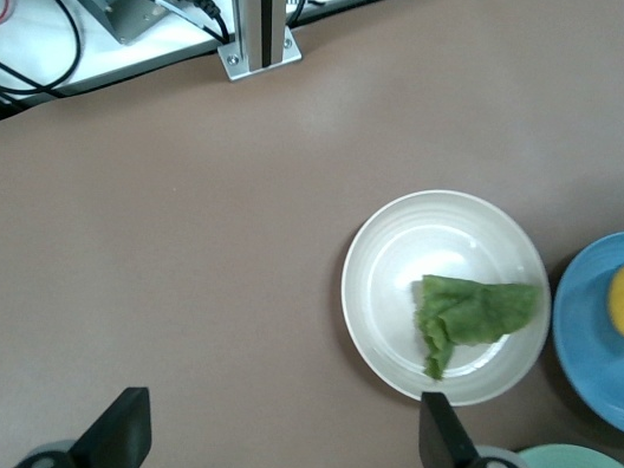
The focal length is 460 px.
Does the spot at pixel 259,89 sit beyond the 1 m mark from the camera?
no
Estimate the camera's range to the lettuce at 470,313.
approx. 0.417 m
Which lies at a shorter distance from the camera: the spot at pixel 447,86 or the spot at pixel 90,384?
the spot at pixel 90,384
What's the spatial distance between the beige plate at 389,293 and the lettuce at 470,313?
approx. 0.076 m
Report the point-to-point distance between the spot at pixel 447,86 and the spot at pixel 390,137.
approx. 0.092 m
